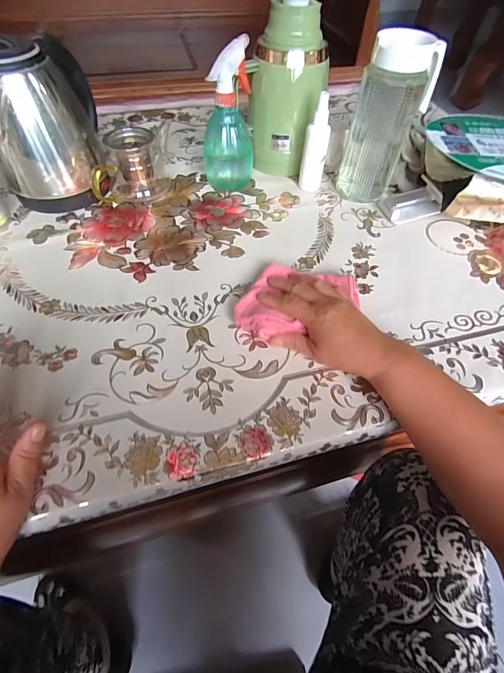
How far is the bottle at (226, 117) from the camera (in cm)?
51.2
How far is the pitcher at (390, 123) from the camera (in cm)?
49.1
